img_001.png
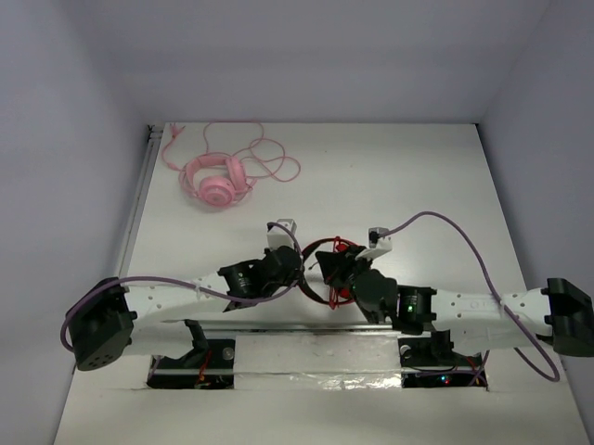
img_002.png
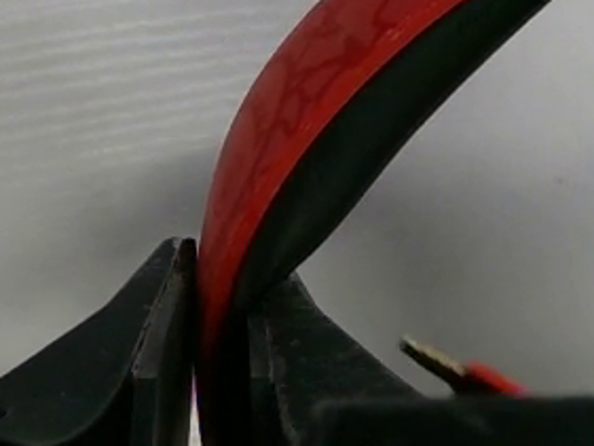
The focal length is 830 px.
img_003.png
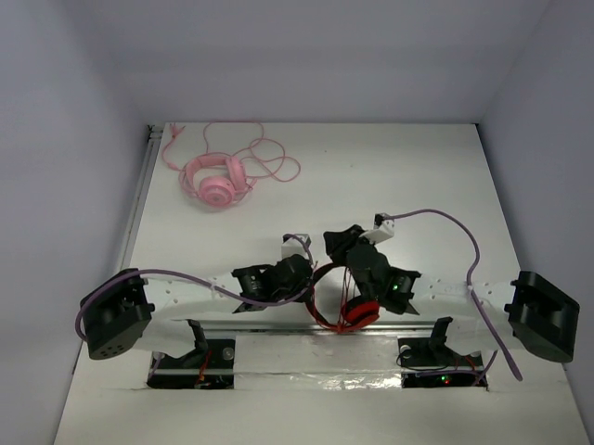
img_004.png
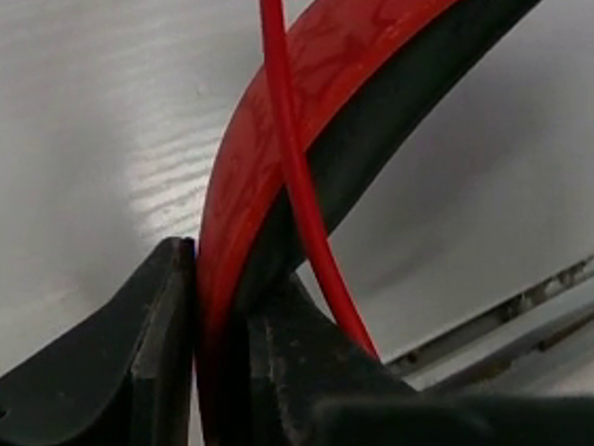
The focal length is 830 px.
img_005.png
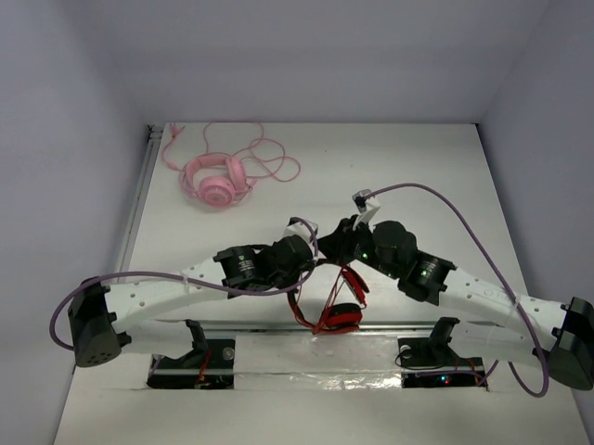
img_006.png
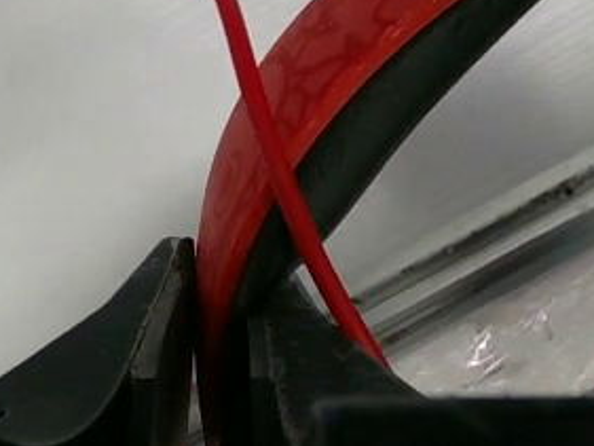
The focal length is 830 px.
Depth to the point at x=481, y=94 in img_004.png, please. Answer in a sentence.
That's 21.7 centimeters.
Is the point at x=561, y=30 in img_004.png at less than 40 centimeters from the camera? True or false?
true
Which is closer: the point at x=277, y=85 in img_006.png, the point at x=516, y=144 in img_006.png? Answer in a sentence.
The point at x=277, y=85 in img_006.png is closer.
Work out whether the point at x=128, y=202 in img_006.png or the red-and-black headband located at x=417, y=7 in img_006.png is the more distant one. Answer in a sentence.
The point at x=128, y=202 in img_006.png, it's more distant.
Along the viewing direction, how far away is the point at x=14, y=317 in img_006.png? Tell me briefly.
Roughly 26.8 centimeters.
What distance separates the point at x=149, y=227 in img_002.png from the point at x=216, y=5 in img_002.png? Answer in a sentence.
The distance is about 6.2 centimeters.
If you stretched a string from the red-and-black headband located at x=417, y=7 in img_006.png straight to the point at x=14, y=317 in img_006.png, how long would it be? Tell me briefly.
Best guess: 20.5 centimeters.
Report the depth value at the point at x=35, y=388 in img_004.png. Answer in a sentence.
Its depth is about 8.1 centimeters.
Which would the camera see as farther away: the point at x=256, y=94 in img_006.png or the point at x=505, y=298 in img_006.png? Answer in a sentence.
It would be the point at x=505, y=298 in img_006.png.
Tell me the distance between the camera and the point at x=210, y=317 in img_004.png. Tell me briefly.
Maybe 11.4 centimeters.
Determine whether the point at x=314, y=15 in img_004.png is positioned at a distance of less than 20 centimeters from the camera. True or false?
true
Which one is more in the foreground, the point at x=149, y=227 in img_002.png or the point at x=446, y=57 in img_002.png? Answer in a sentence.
The closer one is the point at x=446, y=57 in img_002.png.
